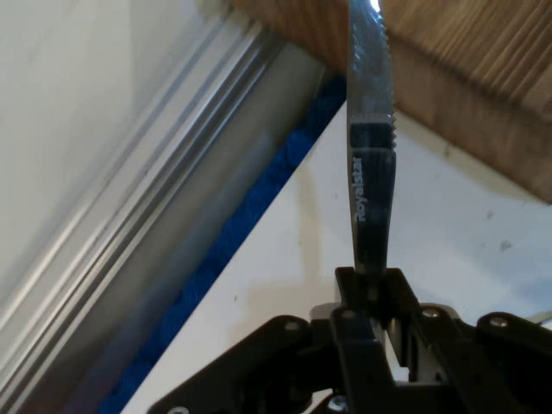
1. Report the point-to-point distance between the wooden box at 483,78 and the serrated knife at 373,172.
203 mm
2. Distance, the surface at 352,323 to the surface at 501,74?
242 mm
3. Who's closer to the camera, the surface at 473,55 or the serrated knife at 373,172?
the serrated knife at 373,172
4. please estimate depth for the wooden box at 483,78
318 mm
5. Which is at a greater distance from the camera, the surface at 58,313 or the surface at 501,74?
the surface at 58,313
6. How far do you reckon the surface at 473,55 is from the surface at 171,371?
365 mm
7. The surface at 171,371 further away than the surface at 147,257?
no
